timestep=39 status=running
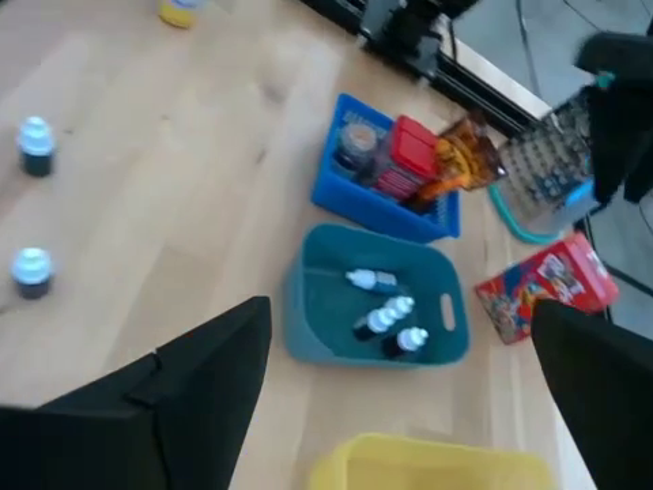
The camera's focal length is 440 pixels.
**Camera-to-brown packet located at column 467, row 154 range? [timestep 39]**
Close to 430 millimetres.

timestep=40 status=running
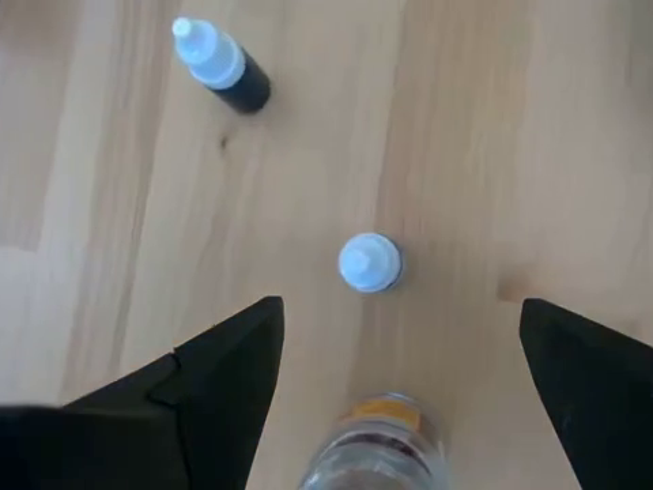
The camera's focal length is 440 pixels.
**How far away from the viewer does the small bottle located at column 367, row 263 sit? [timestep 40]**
122 millimetres from the camera.

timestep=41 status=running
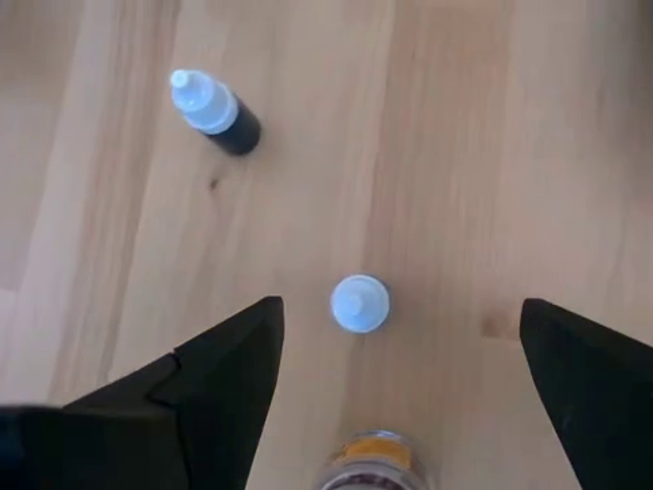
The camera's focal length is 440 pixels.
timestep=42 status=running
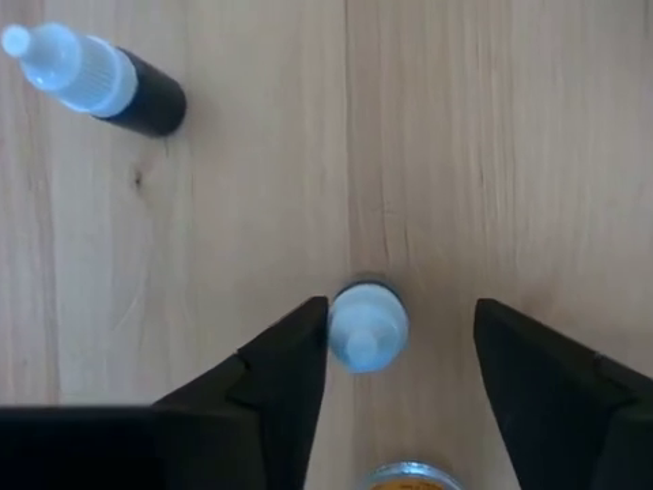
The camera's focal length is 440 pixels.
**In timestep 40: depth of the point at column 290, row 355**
Looks like 168 millimetres.

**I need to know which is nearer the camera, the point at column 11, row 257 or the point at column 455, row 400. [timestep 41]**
The point at column 455, row 400 is nearer the lens.

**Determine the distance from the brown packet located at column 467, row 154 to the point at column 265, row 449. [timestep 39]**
approx 318 millimetres

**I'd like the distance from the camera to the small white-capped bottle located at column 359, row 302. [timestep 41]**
Estimated at 127 millimetres.

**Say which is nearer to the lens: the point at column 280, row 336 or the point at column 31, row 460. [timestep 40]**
It's the point at column 31, row 460.

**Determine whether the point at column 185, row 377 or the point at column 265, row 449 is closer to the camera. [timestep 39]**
It's the point at column 185, row 377.

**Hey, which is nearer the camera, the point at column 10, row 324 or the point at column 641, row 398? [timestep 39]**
The point at column 641, row 398 is in front.

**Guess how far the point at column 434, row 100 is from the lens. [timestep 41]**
The camera is 171 millimetres from the point at column 434, row 100.

